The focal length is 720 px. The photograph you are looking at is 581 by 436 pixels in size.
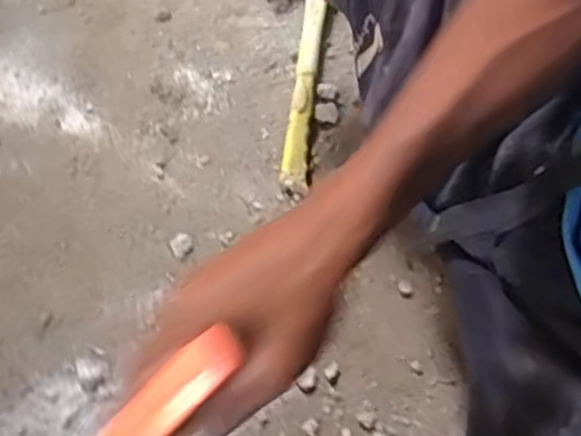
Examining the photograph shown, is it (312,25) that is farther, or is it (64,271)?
(312,25)

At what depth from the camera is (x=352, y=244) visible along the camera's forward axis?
1.172 feet

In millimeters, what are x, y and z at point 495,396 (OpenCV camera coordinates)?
(131, 113, 517)

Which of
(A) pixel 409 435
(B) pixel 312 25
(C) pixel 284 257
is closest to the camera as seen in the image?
(C) pixel 284 257

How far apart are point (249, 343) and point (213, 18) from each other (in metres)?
0.56

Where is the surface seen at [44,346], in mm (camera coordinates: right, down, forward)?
(-240, 123, 706)

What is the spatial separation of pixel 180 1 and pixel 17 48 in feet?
0.65

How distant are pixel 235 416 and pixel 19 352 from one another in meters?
0.42

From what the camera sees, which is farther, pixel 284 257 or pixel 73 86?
pixel 73 86

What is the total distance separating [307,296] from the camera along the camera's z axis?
1.146 feet

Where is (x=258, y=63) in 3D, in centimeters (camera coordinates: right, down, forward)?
(-3.7, -17.6, 80.8)

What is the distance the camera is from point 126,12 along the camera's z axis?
2.665ft

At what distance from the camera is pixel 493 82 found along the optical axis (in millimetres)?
386

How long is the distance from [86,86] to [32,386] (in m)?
0.32

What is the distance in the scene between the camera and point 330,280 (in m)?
0.35

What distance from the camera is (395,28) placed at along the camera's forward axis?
0.55m

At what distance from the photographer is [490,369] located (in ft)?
1.75

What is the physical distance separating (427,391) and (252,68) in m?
0.38

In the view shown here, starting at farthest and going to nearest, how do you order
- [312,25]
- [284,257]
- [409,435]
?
[312,25] → [409,435] → [284,257]

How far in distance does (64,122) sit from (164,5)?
0.605ft

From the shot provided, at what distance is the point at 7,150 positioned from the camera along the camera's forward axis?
757 millimetres

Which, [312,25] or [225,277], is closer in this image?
[225,277]

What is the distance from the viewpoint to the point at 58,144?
30.02 inches
